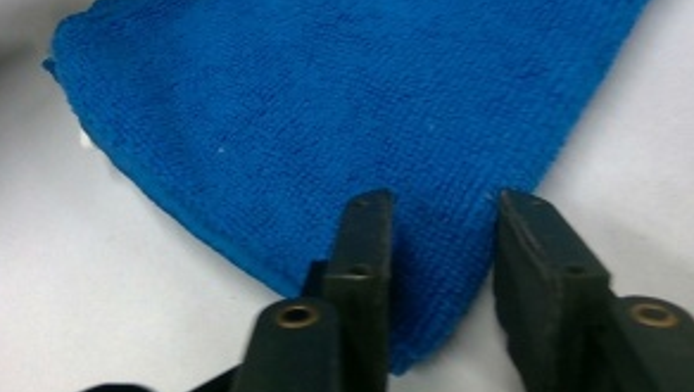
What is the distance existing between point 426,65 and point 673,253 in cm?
7.0

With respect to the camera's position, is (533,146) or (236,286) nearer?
(533,146)

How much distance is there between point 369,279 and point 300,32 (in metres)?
0.11

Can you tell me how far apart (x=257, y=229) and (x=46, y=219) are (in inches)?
3.68

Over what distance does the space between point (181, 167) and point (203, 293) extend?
0.109ft

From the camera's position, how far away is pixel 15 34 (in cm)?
23.8

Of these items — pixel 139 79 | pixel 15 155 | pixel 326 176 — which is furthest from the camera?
pixel 15 155

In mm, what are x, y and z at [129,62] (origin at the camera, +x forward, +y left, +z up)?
(171, 68, 42)

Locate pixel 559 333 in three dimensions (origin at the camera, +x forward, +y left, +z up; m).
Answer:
(0.065, -0.028, -0.018)

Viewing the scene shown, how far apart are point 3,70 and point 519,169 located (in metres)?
0.22

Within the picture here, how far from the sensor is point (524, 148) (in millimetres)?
100

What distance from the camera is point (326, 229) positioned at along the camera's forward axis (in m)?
0.11

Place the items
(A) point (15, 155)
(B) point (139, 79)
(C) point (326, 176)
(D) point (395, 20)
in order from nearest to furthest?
(C) point (326, 176) → (D) point (395, 20) → (B) point (139, 79) → (A) point (15, 155)

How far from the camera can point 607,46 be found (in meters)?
0.11

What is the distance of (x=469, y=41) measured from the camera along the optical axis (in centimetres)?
12.6

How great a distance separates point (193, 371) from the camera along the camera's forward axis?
0.13m

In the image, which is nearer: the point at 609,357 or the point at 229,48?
the point at 609,357

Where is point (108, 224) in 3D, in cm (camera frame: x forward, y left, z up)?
(16.2, 7.1, -0.9)

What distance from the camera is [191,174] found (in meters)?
0.14

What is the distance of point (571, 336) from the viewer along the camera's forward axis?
2.55 inches

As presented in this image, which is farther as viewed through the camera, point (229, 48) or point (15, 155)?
point (15, 155)

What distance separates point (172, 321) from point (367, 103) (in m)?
0.07

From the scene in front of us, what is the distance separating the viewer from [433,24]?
135 millimetres
